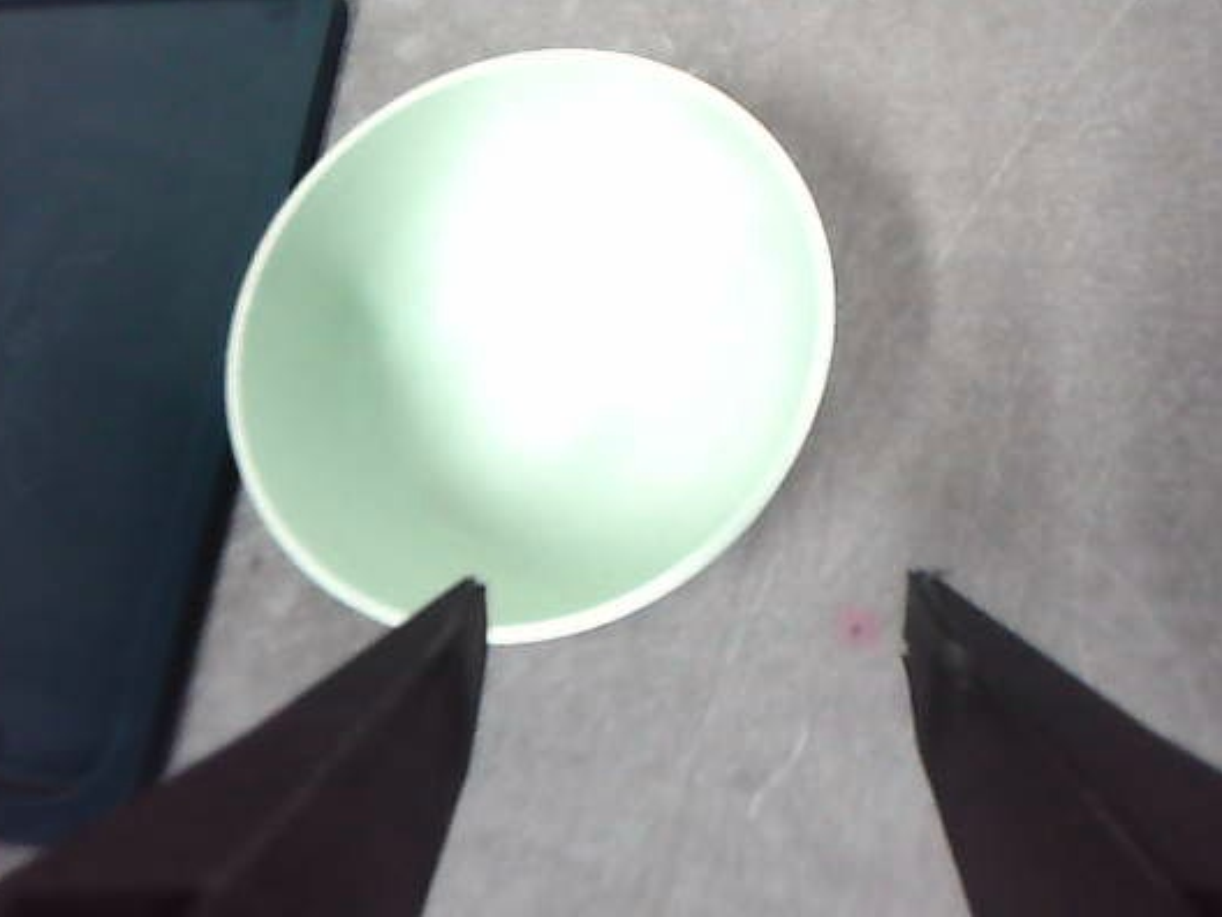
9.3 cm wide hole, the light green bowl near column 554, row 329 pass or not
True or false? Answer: False.
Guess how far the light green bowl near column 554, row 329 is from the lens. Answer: Approximately 28.6 cm.
